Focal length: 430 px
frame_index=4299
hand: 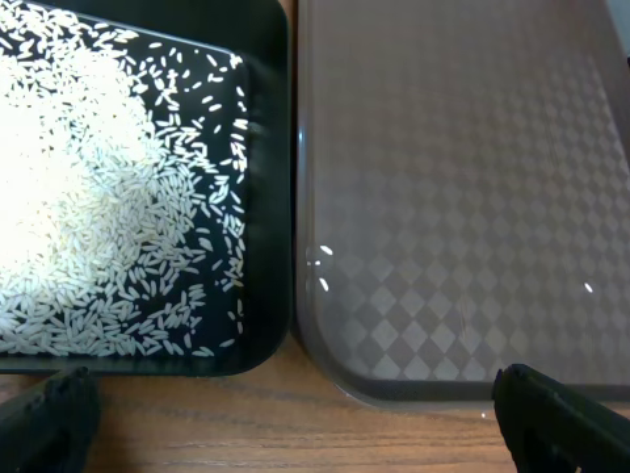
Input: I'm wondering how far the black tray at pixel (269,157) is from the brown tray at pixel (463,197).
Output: 13.1 cm
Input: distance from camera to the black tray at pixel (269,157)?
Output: 21.3 cm
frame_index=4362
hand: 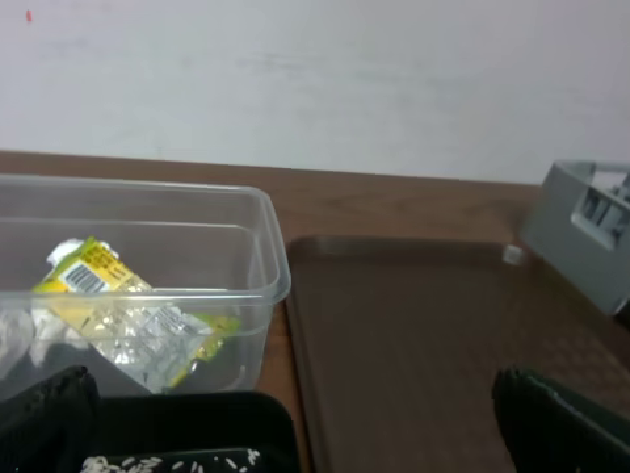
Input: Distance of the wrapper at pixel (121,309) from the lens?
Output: 21.8 cm
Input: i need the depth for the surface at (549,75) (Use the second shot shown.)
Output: 63.3 cm
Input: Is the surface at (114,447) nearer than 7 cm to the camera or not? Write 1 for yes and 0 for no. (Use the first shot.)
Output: 0
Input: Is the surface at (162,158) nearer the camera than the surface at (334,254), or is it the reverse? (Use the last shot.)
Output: the surface at (334,254)
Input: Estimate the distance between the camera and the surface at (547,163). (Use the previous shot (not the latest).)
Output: 31.5 cm
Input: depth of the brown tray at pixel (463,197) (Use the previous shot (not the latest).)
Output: 27.2 cm
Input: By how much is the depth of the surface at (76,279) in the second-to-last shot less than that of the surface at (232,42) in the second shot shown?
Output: 35.6 cm
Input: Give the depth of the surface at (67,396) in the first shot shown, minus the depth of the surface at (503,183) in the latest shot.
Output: -63.6 cm
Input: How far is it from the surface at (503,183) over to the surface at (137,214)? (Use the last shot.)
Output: 60.1 cm
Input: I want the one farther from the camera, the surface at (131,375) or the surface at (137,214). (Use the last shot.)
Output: the surface at (137,214)
